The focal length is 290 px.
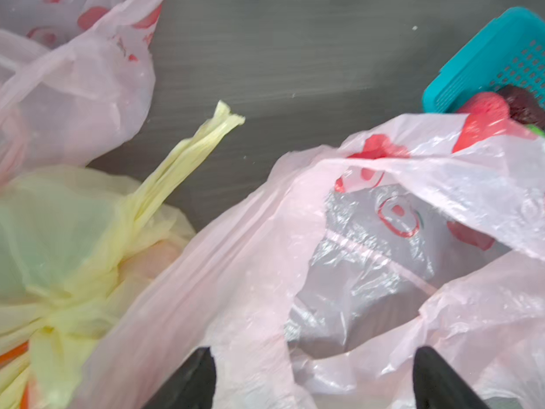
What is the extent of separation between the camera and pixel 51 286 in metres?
0.189

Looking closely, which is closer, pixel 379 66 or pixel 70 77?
pixel 70 77

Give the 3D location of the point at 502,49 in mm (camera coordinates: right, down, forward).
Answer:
(328, -207, 378)

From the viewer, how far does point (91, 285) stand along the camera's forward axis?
0.653 feet

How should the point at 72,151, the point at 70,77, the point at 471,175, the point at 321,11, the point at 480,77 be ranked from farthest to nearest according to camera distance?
1. the point at 321,11
2. the point at 480,77
3. the point at 72,151
4. the point at 70,77
5. the point at 471,175

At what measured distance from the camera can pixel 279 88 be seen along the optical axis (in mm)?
405

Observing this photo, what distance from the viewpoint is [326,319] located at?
11.98 inches

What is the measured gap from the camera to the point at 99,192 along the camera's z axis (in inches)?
8.59

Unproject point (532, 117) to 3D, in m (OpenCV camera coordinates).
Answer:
(0.359, -0.113, 0.362)

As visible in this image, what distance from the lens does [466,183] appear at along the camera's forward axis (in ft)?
0.625

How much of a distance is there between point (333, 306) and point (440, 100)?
0.814 ft

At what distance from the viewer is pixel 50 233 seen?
7.72 inches

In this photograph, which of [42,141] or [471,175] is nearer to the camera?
[471,175]

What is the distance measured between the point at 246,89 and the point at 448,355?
363mm

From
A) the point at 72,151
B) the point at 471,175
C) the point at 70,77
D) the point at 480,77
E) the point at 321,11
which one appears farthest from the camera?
the point at 321,11

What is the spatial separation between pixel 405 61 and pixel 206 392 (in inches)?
19.82

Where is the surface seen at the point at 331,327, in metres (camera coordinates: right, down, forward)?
(0.064, 0.121, 0.303)

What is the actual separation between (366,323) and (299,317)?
77 millimetres

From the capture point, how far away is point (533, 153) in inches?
7.46

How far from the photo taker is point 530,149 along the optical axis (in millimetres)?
190

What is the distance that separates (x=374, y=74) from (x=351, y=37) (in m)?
0.072

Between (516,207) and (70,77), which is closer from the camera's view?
(516,207)

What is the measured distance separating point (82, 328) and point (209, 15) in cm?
40.9
